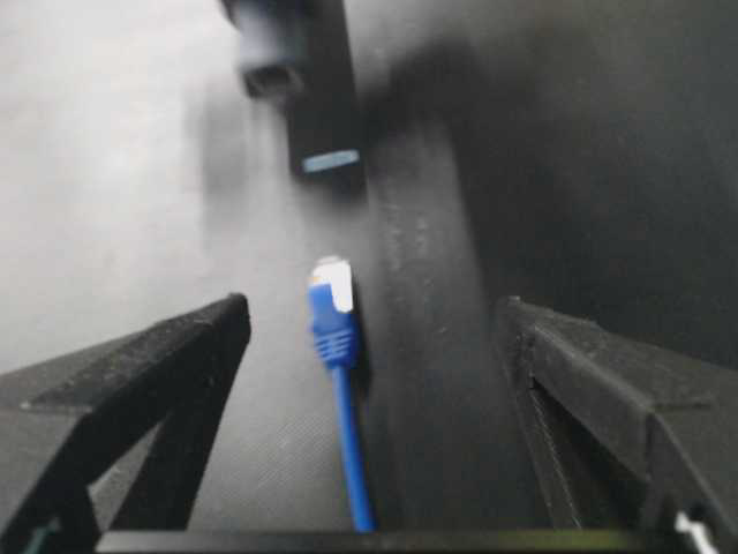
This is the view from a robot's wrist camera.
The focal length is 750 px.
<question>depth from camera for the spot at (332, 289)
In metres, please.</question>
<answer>0.219 m</answer>
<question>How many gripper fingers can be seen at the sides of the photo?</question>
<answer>Two gripper fingers can be seen.</answer>
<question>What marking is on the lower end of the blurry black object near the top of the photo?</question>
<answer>A short, pale stripe</answer>
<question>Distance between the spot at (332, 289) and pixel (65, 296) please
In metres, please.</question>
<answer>0.096 m</answer>
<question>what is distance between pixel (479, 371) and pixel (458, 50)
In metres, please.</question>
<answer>0.133 m</answer>
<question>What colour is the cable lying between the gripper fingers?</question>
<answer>The cable is blue.</answer>
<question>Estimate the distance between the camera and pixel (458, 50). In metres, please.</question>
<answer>0.281 m</answer>
